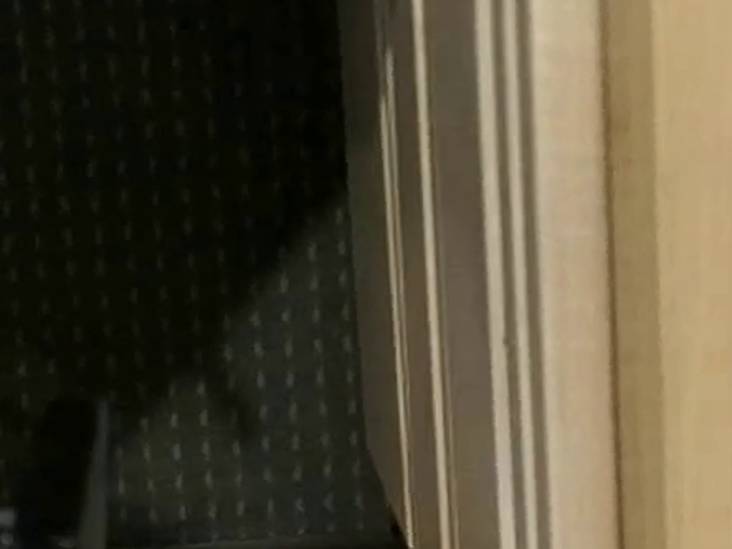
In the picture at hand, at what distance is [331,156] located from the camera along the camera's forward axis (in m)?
1.048

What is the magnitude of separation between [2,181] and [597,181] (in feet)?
2.633

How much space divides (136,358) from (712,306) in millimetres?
809

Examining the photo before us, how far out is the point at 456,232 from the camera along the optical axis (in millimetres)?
455

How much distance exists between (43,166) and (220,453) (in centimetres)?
29.8

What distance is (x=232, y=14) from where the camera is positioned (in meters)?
1.031

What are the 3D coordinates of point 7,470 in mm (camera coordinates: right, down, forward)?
(-323, 176, 1059)

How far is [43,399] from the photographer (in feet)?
3.459

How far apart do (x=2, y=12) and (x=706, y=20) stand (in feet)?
2.744

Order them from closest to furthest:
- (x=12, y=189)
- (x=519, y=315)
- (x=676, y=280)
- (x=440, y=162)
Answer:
(x=676, y=280) → (x=519, y=315) → (x=440, y=162) → (x=12, y=189)

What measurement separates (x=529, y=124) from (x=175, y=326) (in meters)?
0.755

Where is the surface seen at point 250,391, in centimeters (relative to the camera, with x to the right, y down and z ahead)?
(-10.3, 10.3, 106.7)

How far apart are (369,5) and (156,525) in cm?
55.8

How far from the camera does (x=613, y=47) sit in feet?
1.032

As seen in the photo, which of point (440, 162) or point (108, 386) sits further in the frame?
point (108, 386)

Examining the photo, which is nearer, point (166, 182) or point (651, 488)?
point (651, 488)

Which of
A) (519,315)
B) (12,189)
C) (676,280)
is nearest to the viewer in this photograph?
(676,280)

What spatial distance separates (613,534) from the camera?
33.3cm

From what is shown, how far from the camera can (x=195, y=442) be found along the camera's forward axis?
106.9cm

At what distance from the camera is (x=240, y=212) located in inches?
41.30

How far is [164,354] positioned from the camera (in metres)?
1.058

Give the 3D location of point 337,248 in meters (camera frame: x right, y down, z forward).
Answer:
(-0.026, -0.022, 1.057)

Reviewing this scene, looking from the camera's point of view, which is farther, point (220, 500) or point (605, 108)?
point (220, 500)
